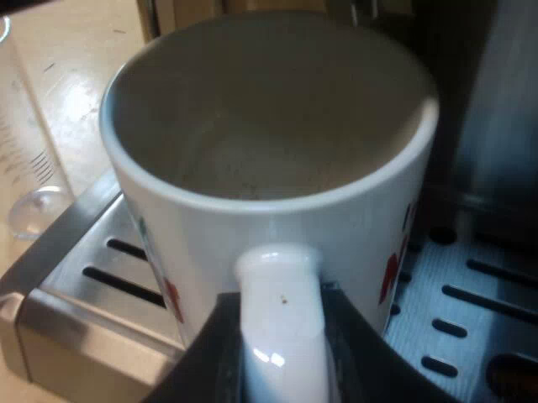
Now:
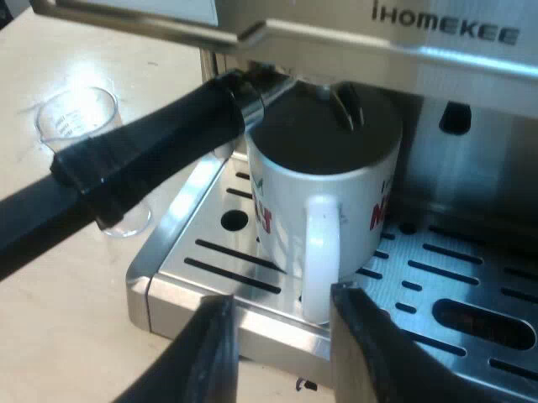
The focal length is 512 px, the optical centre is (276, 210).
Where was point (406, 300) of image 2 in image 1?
[440, 354]
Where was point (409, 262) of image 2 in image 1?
[445, 288]
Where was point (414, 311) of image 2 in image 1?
[453, 372]
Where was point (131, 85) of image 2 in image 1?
[87, 54]
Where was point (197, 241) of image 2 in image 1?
[110, 242]
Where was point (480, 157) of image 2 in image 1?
out of view
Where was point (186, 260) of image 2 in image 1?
[87, 271]
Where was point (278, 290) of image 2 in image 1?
hidden
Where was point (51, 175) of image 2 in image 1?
out of view
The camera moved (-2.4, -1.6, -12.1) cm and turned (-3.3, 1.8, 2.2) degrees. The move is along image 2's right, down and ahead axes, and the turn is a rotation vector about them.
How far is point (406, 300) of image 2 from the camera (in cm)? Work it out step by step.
Match in image 1: (440, 354)
Lens distortion: small
With the camera's turn undone = (440, 354) rotated by (3.3, -1.8, -2.2) degrees = (425, 316)
Parallax in x = 425 - 406 = 19 px
Pixels from centre = 425 - 276 = 149 px
Depth = (focal length * move right - pixels from centre * move ahead) / parallax = (512 * (-2.4) - 149 * (-12.1)) / 19 = (-1228.8 - (-1802.9)) / 19 = 574.1 / 19 = 30.2 cm
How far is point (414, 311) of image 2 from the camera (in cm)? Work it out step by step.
Match in image 1: (453, 372)
Lens distortion: small
With the camera's turn undone = (453, 372) rotated by (3.3, -1.8, -2.2) degrees = (438, 332)
Parallax in x = 438 - 414 = 24 px
Pixels from centre = 438 - 276 = 162 px
Depth = (focal length * move right - pixels from centre * move ahead) / parallax = (512 * (-2.4) - 162 * (-12.1)) / 24 = (-1228.8 - (-1960.2)) / 24 = 731.4 / 24 = 30.5 cm
